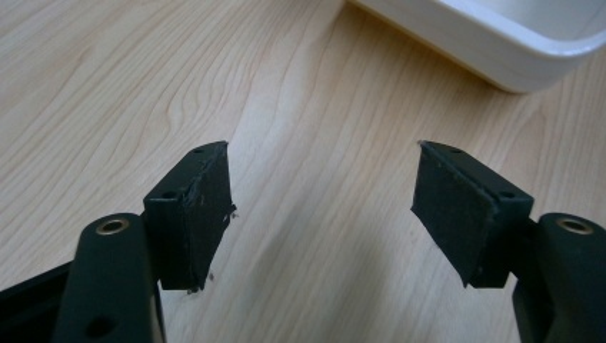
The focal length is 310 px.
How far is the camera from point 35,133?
160 mm

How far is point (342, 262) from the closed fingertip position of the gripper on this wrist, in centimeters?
4.0

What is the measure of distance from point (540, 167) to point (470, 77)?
60mm

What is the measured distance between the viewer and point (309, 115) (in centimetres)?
16.3

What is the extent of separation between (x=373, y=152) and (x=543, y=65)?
3.27 inches

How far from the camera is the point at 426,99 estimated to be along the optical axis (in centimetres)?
16.7

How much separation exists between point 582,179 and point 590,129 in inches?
1.27

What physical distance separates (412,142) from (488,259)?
0.089m

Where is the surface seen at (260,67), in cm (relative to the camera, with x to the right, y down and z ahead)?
(-2.4, -6.0, 17.8)

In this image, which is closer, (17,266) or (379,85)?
(17,266)

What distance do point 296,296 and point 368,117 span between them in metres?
0.094

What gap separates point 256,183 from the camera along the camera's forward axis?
14.6cm

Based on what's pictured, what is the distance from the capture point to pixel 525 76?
0.145m

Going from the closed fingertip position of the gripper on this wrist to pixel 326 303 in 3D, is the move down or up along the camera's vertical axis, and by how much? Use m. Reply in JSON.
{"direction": "down", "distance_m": 0.050}

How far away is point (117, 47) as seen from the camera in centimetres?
18.7

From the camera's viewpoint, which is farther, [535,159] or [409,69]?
[409,69]

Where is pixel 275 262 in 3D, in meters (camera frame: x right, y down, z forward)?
(-0.012, 0.038, 0.129)

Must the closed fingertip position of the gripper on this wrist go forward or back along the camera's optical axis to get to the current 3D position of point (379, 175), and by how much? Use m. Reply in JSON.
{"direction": "forward", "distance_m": 0.036}

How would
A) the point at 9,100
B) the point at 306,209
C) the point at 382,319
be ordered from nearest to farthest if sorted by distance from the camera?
the point at 382,319 < the point at 306,209 < the point at 9,100

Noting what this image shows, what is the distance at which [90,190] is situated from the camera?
145mm

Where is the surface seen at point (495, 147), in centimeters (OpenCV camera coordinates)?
(9.6, -1.2, 15.4)

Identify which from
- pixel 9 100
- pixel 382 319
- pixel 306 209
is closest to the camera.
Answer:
pixel 382 319

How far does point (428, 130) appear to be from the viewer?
0.158 meters

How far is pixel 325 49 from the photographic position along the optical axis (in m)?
0.185

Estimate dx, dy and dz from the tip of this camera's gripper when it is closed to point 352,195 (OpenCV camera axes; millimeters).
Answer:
(13, 9, 31)

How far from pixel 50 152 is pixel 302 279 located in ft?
0.461

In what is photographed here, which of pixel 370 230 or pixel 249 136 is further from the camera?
pixel 249 136
